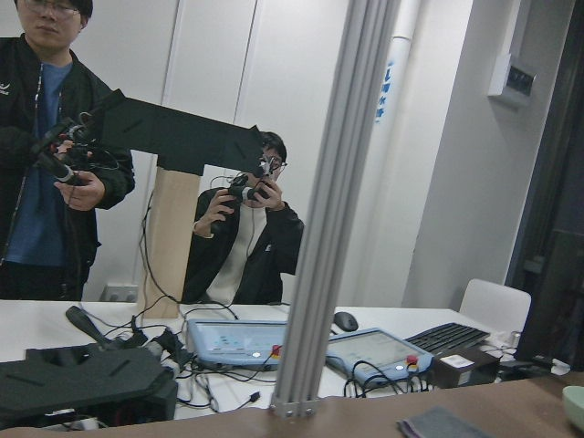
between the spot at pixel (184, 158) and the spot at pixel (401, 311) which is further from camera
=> Of the spot at pixel (184, 158) and the spot at pixel (401, 311), the one farther from the camera is the spot at pixel (401, 311).
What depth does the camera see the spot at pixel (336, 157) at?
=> The camera is separated from the spot at pixel (336, 157) by 0.575 metres.
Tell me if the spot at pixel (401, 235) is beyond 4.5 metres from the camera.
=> No.
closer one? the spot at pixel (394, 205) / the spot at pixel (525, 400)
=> Between the spot at pixel (394, 205) and the spot at pixel (525, 400), the lens is nearest to the spot at pixel (525, 400).
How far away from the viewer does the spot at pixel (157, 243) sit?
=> Relative to the camera, the spot at pixel (157, 243) sits at a depth of 1.089 metres.
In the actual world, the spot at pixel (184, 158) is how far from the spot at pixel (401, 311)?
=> The distance separating the spot at pixel (184, 158) and the spot at pixel (401, 311) is roughly 1.060 metres.
